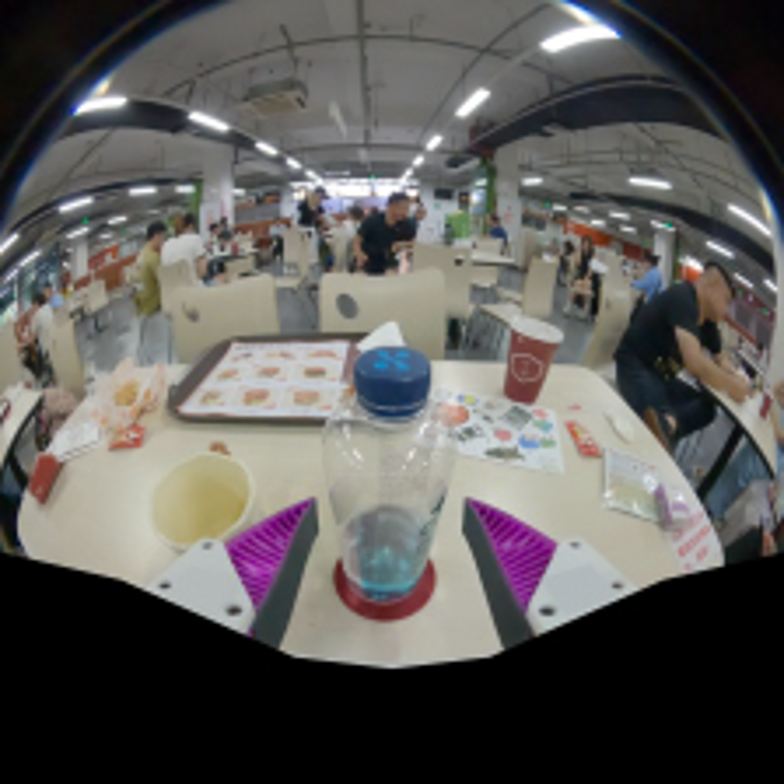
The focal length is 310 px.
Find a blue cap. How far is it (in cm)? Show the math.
Location: (386, 383)
Edge pixels: (355, 383), (428, 383)
Size in the image = 428 - 355 = 73 px
True size: about 2.4 cm
Depth = focal length * true size / size in the image = 310 * 2.4 / 73 = 10.2 cm
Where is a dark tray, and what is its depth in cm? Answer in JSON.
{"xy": [176, 393], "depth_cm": 41.9}
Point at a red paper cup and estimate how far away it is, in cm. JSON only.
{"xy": [533, 344], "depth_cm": 41.5}
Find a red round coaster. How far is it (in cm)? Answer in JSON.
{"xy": [397, 610], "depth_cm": 20.3}
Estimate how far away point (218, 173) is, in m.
4.470
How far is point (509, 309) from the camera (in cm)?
194.3
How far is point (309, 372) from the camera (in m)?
0.516
